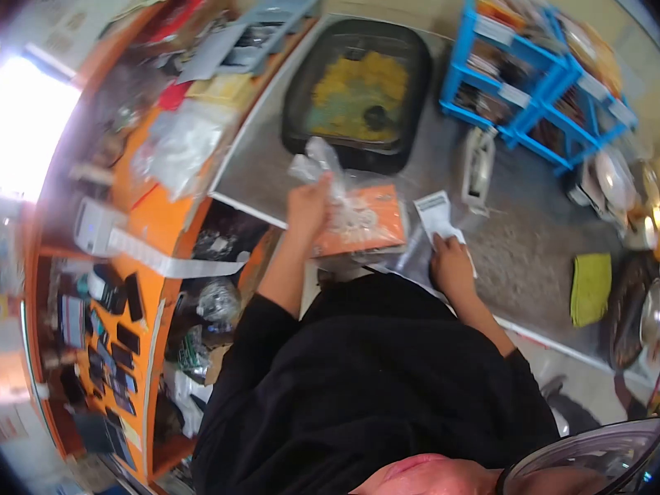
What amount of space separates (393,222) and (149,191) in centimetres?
77.2

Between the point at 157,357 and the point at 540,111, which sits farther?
the point at 157,357

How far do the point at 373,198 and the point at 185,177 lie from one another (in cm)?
54.2

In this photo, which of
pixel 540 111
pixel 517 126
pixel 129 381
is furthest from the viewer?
pixel 129 381

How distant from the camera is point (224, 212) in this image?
3.901ft

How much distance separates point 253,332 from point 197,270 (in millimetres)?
560

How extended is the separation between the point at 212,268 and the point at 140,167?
0.474 m

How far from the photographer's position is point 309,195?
0.392 m

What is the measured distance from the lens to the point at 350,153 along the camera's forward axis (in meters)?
0.542

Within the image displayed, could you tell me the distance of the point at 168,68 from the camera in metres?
0.666

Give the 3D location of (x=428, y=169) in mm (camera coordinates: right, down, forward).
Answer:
(236, -187, 560)

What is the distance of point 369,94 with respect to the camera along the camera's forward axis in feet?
1.804

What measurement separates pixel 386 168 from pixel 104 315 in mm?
1114

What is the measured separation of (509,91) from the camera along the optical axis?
0.336 meters

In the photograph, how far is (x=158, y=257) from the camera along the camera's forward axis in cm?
65.6

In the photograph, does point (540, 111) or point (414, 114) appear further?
point (414, 114)

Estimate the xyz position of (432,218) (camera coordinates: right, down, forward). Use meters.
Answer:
(0.226, -0.065, 0.531)

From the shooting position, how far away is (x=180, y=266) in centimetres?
69.8

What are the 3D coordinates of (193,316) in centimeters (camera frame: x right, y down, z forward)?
(-74.1, 37.3, 120.2)

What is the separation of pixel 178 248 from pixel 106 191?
478 mm

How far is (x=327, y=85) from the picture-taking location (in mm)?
557

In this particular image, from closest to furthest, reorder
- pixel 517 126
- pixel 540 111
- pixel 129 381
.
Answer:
pixel 540 111 → pixel 517 126 → pixel 129 381

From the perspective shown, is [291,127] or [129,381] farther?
[129,381]
